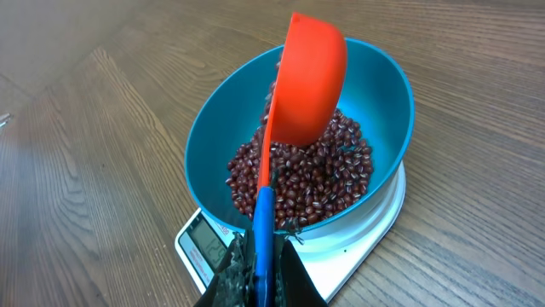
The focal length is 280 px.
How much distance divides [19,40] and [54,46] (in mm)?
66

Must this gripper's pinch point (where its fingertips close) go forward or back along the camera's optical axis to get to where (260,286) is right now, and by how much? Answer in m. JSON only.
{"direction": "back", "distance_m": 0.024}

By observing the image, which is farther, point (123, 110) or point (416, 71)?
point (123, 110)

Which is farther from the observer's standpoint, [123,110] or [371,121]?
[123,110]

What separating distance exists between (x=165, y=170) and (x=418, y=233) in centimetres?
30.7

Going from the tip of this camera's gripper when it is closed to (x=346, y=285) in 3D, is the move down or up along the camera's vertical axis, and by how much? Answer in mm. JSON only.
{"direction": "down", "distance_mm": 71}

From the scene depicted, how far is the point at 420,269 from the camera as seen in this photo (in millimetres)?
205

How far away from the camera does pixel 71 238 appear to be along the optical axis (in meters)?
0.378

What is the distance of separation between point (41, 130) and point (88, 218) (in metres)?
0.366

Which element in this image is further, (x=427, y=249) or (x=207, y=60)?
(x=207, y=60)

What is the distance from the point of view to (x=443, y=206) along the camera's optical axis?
221 millimetres

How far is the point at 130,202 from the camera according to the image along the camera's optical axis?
368 mm

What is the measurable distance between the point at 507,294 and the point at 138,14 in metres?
0.940

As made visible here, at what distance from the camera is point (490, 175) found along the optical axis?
220 millimetres

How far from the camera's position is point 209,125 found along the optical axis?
0.797ft

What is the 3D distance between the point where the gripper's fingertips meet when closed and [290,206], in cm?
11.4

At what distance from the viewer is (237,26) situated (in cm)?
51.7

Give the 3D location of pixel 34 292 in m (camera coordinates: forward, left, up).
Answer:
(0.350, 0.301, -0.178)

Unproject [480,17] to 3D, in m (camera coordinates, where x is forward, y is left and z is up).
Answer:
(0.310, -0.238, 0.152)

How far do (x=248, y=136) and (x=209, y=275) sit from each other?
0.133m

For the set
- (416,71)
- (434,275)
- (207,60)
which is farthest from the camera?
(207,60)

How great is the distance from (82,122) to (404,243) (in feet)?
1.984

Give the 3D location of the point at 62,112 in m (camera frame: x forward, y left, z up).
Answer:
(0.617, 0.468, 0.090)

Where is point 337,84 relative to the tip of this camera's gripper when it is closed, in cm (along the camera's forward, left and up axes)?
(4.0, -3.3, 6.8)

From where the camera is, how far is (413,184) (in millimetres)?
240

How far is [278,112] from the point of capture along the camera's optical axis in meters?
0.134

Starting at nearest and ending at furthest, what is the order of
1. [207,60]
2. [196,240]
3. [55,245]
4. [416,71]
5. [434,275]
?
[434,275]
[196,240]
[416,71]
[55,245]
[207,60]
